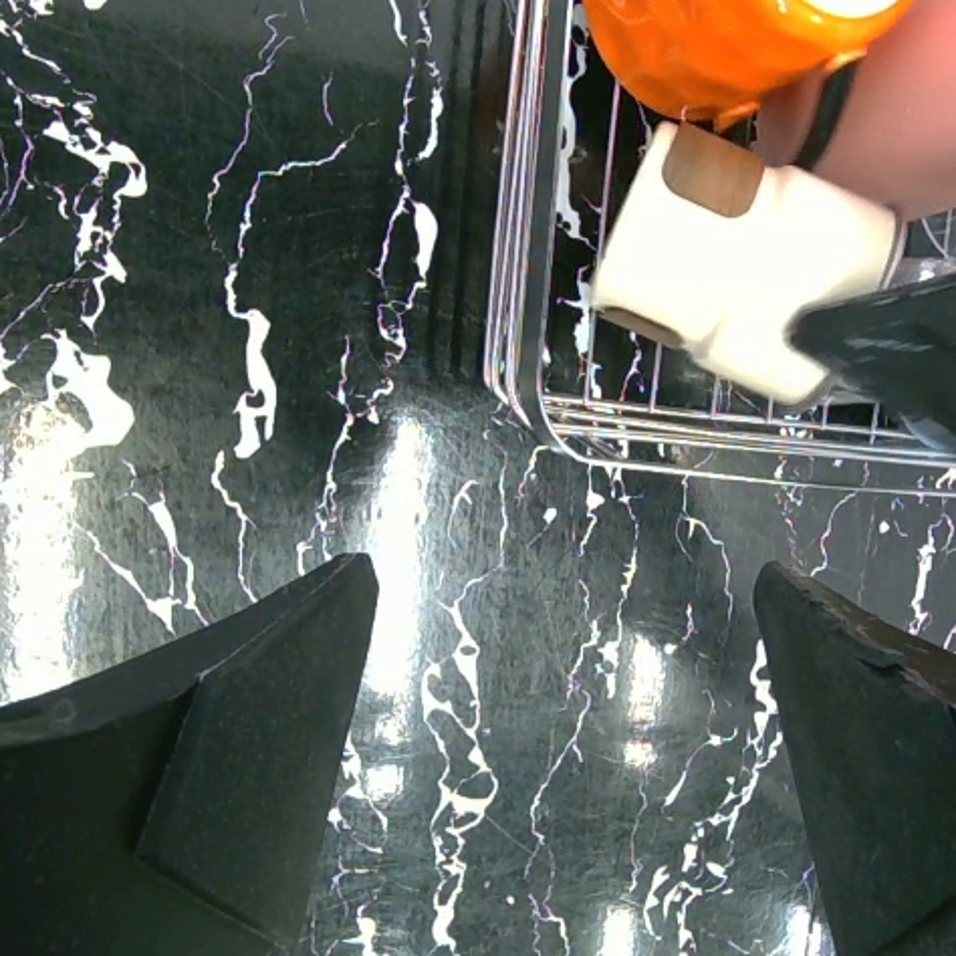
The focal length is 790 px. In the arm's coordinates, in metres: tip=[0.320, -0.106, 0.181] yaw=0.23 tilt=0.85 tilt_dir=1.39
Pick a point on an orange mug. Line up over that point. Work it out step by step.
Orange mug: pixel (735, 39)
Where the gripper would land: (388, 483)
Error right in the image: about 0.086 m
Error up in the image: about 0.142 m
Image right, in the arm's axes = (cos(yaw), sin(yaw)) = (cos(0.23), sin(0.23)) = (0.974, 0.228)
Image up, in the arm's axes = (-sin(yaw), cos(yaw)) = (-0.228, 0.974)
Move = error right * image right + error up * image up = 0.086 * (0.974, 0.228) + 0.142 * (-0.228, 0.974) = (0.051, 0.158) m
New position = tip + move = (0.320, -0.106) + (0.051, 0.158) = (0.371, 0.052) m
Distance to move = sqrt(0.051^2 + 0.158^2) = 0.166 m
Lined up to begin with (within 0.02 m)? 0.166 >= 0.02, so no
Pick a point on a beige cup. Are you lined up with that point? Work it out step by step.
Beige cup: pixel (745, 261)
Where the gripper would land: (388, 483)
Error right in the image: about 0.090 m
Error up in the image: about 0.077 m
Image right, in the arm's axes = (cos(yaw), sin(yaw)) = (cos(0.23), sin(0.23)) = (0.974, 0.228)
Image up, in the arm's axes = (-sin(yaw), cos(yaw)) = (-0.228, 0.974)
Move = error right * image right + error up * image up = 0.090 * (0.974, 0.228) + 0.077 * (-0.228, 0.974) = (0.070, 0.096) m
New position = tip + move = (0.320, -0.106) + (0.070, 0.096) = (0.390, -0.010) m
Distance to move = sqrt(0.070^2 + 0.096^2) = 0.119 m
Lined up (within 0.02 m)? 0.119 >= 0.02, so no
